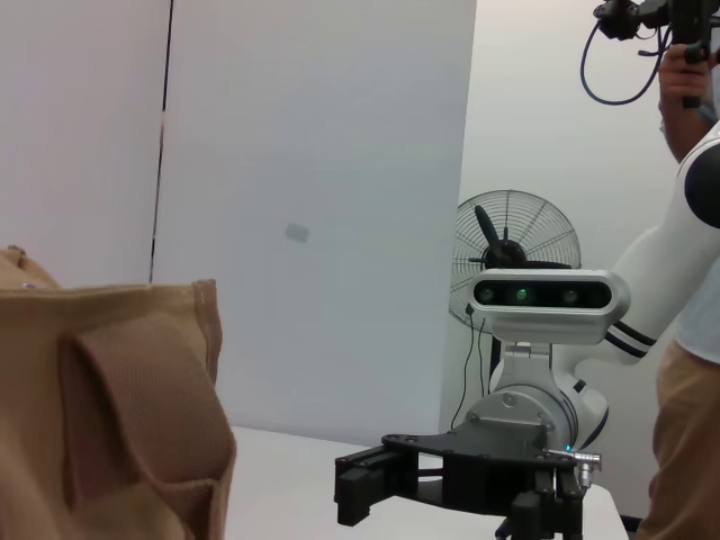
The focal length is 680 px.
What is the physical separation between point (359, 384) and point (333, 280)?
0.479ft

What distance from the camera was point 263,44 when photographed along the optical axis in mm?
920

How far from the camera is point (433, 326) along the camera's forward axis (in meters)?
0.919

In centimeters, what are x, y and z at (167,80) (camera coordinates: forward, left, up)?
(93.8, 25.2, 26.2)

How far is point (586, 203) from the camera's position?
2718 millimetres

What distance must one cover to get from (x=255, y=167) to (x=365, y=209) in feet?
0.524

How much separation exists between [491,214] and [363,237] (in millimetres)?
2101

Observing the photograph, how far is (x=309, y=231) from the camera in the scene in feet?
3.053

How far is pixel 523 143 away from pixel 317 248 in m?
1.990

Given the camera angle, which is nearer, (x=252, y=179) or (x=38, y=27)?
(x=38, y=27)

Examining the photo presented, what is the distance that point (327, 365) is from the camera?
0.939 meters

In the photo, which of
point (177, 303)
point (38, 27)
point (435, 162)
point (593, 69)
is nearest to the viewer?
point (177, 303)

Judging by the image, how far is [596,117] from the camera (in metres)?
2.682

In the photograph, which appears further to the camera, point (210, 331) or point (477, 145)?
point (477, 145)

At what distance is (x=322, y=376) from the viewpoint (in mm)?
941

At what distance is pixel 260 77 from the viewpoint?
0.923m

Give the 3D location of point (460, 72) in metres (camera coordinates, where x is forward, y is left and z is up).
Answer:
(0.896, -0.141, 0.261)

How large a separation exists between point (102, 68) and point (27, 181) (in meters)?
0.182

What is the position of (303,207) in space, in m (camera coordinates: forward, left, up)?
(0.929, 0.067, 0.089)

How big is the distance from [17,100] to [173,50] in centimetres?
30.9

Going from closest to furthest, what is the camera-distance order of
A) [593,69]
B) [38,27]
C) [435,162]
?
[38,27] < [435,162] < [593,69]

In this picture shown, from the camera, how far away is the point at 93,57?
77.6 centimetres

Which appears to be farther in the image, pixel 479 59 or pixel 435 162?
pixel 479 59
